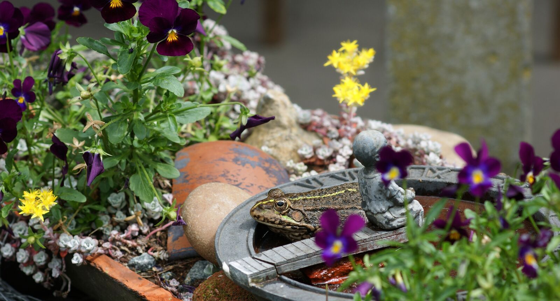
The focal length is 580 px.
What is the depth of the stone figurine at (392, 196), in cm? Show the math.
Endpoints: (356, 135), (402, 226)
Real size: about 30.1 cm
Apparent size = sqrt((402 - 356)^2 + (226 - 135)^2) = 102 px
Depth = focal length * real size / apparent size = 580 * 30.1 / 102 = 171.2 cm
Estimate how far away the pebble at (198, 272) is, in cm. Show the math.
Endpoints: (208, 261), (189, 285)
Real size: about 11.6 cm
Apparent size = sqrt((208 - 189)^2 + (285 - 261)^2) = 31 px
Depth = focal length * real size / apparent size = 580 * 11.6 / 31 = 217.0 cm
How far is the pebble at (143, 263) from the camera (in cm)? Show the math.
Endpoints: (129, 268), (154, 258)
Real size: about 10.6 cm
Apparent size = sqrt((154 - 129)^2 + (268 - 258)^2) = 27 px
Depth = focal length * real size / apparent size = 580 * 10.6 / 27 = 227.7 cm
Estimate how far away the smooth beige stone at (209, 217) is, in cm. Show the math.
Endpoints: (233, 185), (198, 254)
Real size: about 28.1 cm
Apparent size = sqrt((233 - 198)^2 + (254 - 185)^2) = 77 px
Depth = focal length * real size / apparent size = 580 * 28.1 / 77 = 211.7 cm
